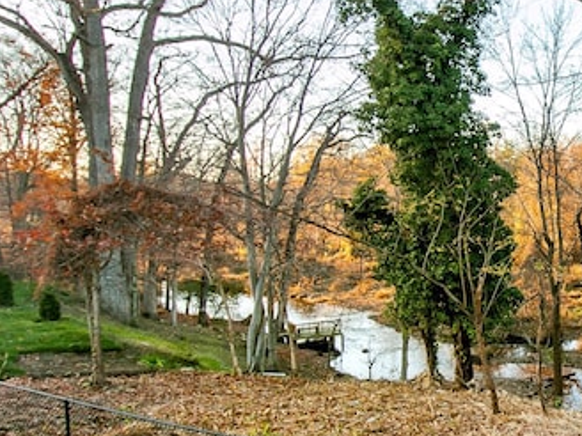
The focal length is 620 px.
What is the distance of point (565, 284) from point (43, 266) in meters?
14.5

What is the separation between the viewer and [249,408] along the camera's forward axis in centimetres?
979

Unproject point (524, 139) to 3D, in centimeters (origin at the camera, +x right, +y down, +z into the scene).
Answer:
(552, -188, 1414)

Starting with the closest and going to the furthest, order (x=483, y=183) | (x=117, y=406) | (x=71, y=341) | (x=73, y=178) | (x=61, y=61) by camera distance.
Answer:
(x=117, y=406) → (x=483, y=183) → (x=71, y=341) → (x=61, y=61) → (x=73, y=178)

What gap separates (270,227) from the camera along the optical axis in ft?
48.3

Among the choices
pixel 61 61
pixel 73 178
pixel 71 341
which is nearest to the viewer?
pixel 71 341

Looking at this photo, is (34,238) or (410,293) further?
(410,293)

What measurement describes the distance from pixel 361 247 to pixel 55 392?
7421 millimetres

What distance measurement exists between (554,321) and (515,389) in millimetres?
4231

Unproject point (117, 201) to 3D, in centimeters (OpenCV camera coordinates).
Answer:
(-267, -26, 1048)

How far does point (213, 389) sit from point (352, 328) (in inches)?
763

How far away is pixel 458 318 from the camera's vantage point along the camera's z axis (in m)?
12.4

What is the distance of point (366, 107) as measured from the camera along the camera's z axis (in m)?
13.4

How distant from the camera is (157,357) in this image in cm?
1471

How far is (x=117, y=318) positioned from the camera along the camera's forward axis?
1997cm

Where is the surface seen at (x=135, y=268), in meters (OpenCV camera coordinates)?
(-5.25, 1.77, 22.86)

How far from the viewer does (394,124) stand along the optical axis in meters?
12.5

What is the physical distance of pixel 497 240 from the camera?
39.7 ft

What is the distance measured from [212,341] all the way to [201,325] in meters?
4.99

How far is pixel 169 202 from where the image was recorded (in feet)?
35.8

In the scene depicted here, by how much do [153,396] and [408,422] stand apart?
4.35 m

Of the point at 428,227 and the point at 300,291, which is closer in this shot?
the point at 428,227

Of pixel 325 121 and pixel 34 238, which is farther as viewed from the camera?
pixel 325 121
